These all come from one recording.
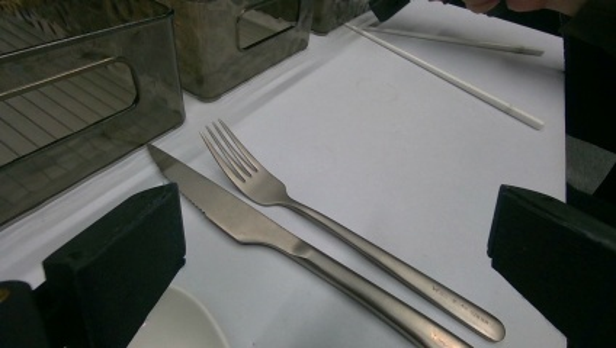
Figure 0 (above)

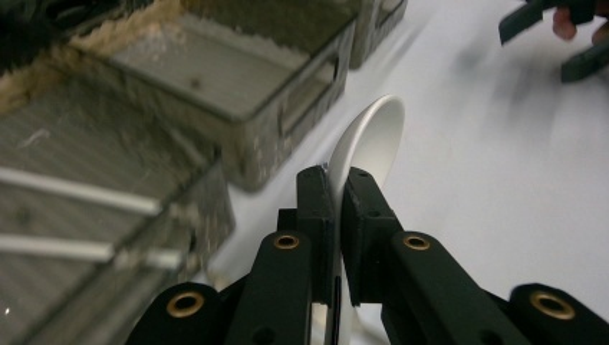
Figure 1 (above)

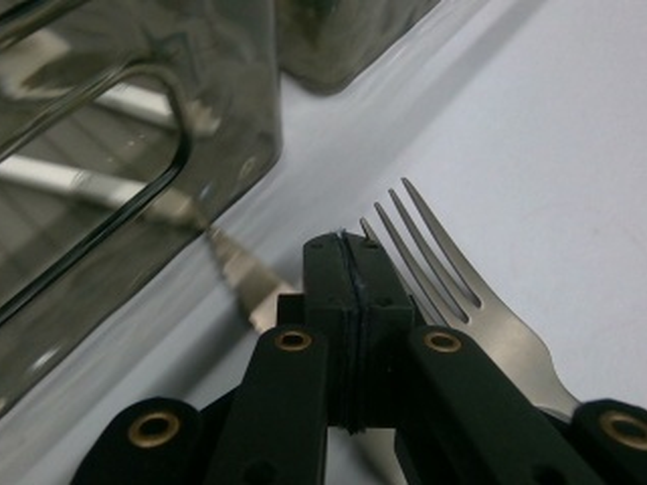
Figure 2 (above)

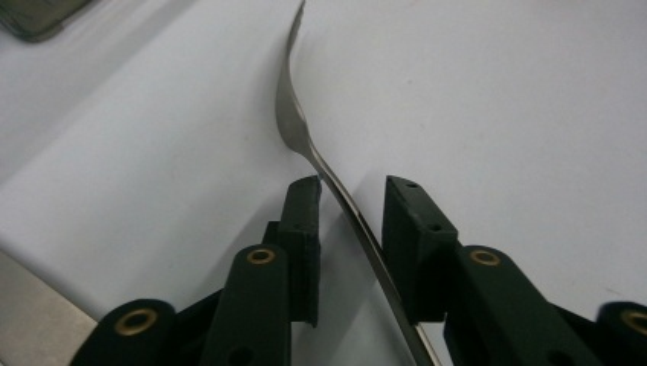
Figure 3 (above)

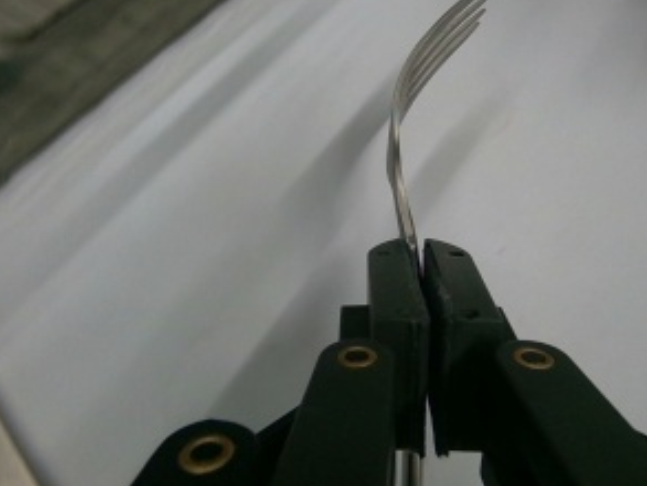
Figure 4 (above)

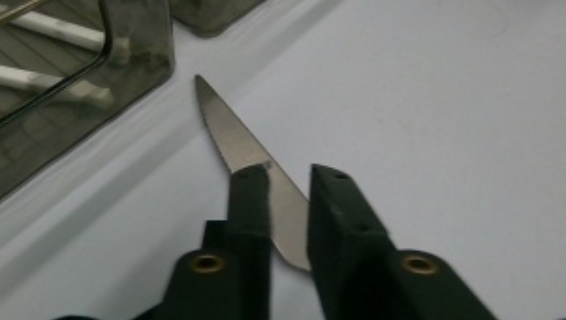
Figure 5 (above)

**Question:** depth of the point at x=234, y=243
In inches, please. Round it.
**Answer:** 3

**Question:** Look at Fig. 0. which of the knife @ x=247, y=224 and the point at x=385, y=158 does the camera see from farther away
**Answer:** point at x=385, y=158

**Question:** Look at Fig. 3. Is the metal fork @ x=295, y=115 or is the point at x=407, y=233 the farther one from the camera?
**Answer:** metal fork @ x=295, y=115

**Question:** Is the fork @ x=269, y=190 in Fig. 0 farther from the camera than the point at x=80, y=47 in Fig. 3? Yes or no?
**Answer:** yes

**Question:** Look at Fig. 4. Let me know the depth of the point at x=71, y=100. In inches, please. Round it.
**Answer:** 6

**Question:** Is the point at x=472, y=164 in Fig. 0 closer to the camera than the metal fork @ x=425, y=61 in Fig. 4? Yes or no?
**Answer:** no

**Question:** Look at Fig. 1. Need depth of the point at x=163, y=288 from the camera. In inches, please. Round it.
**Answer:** 7

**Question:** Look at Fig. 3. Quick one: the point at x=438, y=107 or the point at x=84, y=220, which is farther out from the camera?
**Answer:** point at x=438, y=107

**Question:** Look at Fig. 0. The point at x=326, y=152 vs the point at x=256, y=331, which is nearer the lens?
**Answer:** point at x=256, y=331

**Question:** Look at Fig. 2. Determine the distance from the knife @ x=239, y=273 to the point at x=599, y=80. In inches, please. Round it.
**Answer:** 6

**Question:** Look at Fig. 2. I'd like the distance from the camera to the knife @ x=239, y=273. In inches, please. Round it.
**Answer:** 5

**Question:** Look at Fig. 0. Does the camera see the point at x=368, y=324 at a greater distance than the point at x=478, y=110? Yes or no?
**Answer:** no

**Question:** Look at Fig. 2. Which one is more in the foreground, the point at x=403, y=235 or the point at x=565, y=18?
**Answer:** point at x=403, y=235

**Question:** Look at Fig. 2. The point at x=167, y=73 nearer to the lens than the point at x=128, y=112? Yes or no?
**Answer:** yes

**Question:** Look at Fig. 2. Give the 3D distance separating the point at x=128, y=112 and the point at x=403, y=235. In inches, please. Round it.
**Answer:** 4

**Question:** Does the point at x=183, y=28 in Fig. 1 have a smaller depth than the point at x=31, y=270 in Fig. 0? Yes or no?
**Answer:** no

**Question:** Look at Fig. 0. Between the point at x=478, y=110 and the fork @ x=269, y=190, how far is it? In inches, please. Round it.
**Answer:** 9

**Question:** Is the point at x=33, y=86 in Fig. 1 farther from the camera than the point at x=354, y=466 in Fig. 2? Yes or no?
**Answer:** yes

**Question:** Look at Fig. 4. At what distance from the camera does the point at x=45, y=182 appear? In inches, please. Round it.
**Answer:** 6

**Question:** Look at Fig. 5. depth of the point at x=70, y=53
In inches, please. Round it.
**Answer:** 7

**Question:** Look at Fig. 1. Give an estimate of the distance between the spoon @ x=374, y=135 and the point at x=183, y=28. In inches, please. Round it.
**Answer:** 12

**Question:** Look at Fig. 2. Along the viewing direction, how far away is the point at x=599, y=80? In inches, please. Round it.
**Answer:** 6

